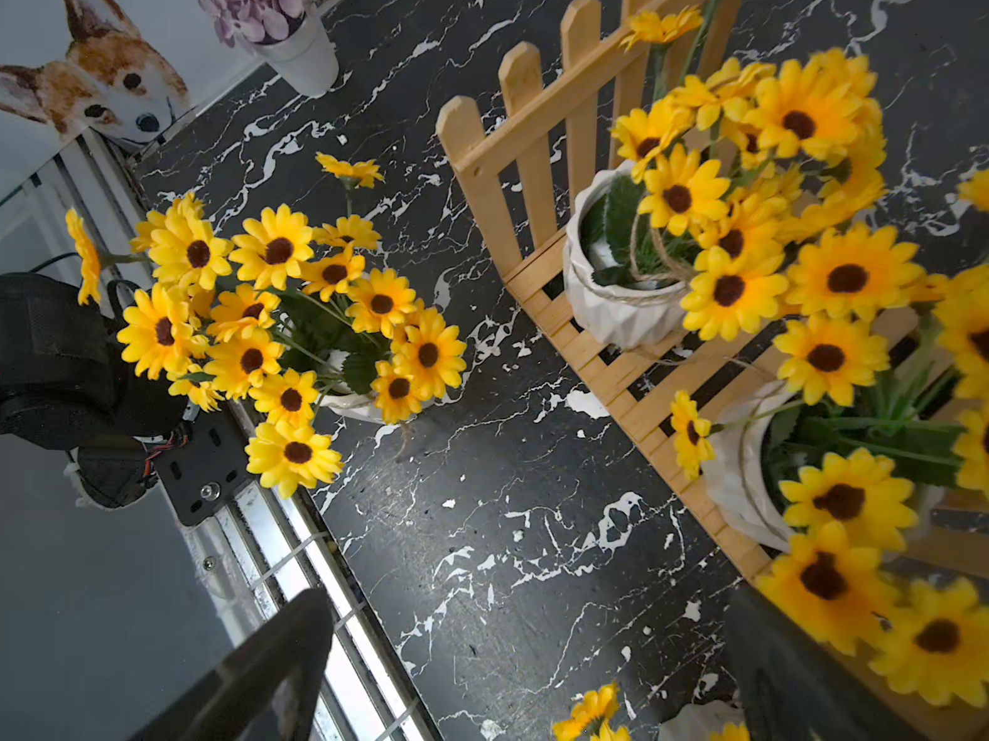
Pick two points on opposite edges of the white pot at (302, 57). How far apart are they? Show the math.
Physical size ≈ 5.3 cm
Edge pixels: (280, 74), (330, 43)
Size in pixels = √((330 − 280)² + (74 − 43)²) = 59 px
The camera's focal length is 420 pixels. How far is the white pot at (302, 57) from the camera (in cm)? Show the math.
Depth = focal length × physical size ÷ size in pixels = 420 × 5.3 ÷ 59 = 37.7 cm
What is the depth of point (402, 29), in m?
0.42
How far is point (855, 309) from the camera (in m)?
0.15
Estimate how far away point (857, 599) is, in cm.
12.8
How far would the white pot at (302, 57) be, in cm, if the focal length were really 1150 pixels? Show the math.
Depth = focal length × physical size ÷ size in pixels = 1150 × 5.3 ÷ 59 = 103.3 cm
